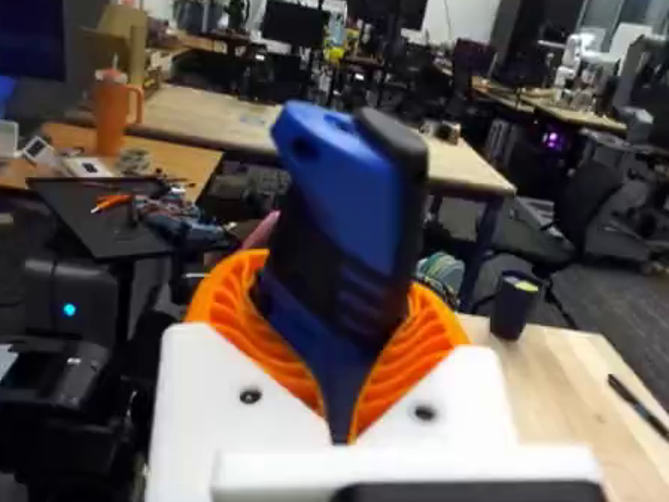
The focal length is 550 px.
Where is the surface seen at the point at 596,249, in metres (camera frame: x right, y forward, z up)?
(1.599, 3.303, 0.010)

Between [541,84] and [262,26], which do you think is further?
[541,84]

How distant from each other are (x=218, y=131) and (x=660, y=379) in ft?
6.93

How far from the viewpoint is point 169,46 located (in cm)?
348.2

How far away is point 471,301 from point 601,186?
0.70 meters

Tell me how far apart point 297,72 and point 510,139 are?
1.65 metres

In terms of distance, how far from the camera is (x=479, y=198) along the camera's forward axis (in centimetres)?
197.0

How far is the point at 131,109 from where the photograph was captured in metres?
1.87

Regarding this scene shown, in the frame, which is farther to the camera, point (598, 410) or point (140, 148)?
point (140, 148)

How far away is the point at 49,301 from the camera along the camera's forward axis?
146.7 cm

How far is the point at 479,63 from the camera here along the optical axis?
4.70m

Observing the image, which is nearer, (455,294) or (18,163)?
(455,294)

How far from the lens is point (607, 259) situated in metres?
3.53

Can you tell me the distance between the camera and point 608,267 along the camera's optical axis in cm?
344.7

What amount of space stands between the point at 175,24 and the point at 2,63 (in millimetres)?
2687

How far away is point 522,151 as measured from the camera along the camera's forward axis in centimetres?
382.1

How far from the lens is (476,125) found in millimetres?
4313

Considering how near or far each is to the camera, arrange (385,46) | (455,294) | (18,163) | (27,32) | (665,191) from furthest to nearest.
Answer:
(385,46), (665,191), (27,32), (18,163), (455,294)

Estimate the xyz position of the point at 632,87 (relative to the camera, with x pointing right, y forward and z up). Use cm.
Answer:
(203.9, 368.1, 112.4)

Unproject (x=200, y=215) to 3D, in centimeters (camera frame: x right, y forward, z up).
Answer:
(-27.2, 111.0, 7.3)

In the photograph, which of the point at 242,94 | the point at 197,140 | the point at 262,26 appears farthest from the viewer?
the point at 262,26

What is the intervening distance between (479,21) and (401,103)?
134.1cm

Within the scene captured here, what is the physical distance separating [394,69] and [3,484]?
4750 millimetres
